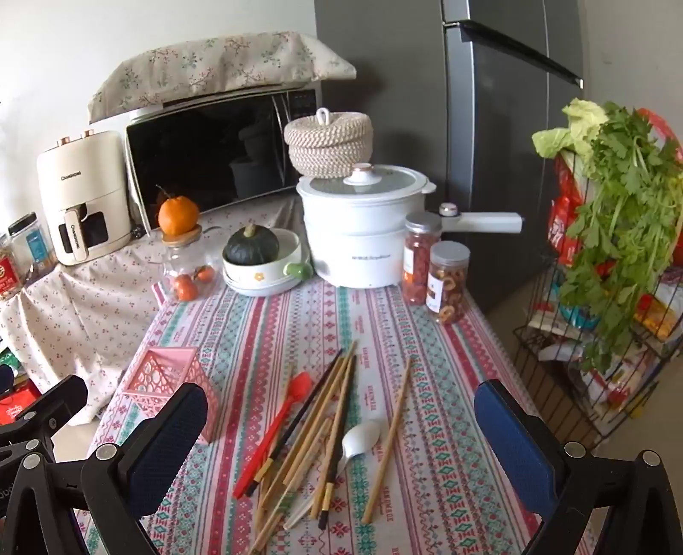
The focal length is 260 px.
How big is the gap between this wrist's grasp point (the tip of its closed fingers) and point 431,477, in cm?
24.4

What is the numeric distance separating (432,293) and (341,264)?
0.167 m

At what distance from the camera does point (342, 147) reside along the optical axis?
1.718 feet

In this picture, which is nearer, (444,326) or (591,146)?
(591,146)

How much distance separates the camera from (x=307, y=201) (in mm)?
525

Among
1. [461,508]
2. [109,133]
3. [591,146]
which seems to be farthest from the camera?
[109,133]

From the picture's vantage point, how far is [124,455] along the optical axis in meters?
0.060

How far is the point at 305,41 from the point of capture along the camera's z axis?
1.870 feet

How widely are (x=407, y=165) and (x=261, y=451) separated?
2.429 ft

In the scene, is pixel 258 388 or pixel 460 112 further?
pixel 460 112

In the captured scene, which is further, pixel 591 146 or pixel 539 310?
pixel 539 310

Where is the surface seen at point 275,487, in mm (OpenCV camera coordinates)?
(-71, 211, 279)

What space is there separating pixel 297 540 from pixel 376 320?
35.4cm

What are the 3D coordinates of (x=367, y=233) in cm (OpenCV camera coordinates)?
(4.0, -8.7, 50.4)

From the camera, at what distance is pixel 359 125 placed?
0.514m

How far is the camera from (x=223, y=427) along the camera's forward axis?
0.352m

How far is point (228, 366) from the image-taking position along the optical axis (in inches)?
17.31

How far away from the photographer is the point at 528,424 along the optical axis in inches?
2.87

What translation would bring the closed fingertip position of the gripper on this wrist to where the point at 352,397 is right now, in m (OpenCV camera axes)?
(0.011, 0.104, 0.258)

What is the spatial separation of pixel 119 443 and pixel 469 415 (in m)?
0.463

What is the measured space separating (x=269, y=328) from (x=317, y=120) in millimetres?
413

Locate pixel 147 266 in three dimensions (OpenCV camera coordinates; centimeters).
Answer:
(-48.2, -5.3, 67.1)

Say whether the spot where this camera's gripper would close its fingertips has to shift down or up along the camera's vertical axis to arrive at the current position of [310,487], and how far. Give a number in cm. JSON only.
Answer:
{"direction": "down", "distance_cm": 17.6}

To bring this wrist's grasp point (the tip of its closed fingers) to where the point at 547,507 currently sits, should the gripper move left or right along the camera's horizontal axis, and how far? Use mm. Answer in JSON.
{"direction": "right", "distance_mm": 49}

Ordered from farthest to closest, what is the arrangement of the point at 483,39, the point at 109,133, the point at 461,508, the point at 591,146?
the point at 109,133 → the point at 483,39 → the point at 591,146 → the point at 461,508

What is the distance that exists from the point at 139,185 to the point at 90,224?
170mm

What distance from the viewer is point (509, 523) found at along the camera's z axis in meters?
0.216
